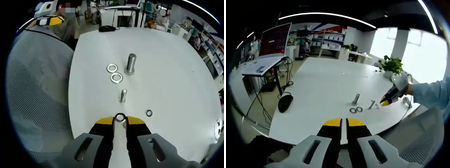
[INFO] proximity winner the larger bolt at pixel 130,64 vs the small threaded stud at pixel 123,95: the small threaded stud
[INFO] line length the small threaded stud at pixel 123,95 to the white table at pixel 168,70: 22.9 cm
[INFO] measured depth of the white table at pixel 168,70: 24.3 cm
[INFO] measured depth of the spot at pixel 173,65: 25.7 cm
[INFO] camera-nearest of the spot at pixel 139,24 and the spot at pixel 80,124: the spot at pixel 80,124
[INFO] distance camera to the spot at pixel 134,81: 21.6 cm
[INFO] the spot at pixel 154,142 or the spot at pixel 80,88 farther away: the spot at pixel 80,88
